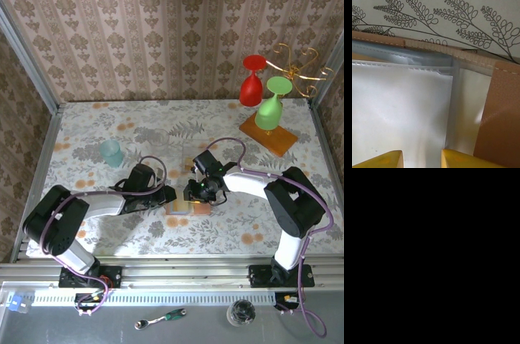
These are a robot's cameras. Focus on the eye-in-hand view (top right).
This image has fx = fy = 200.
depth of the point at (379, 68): 90 mm
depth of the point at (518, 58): 76 mm
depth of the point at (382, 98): 96 mm
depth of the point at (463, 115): 90 mm
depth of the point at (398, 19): 94 mm
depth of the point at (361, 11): 102 mm
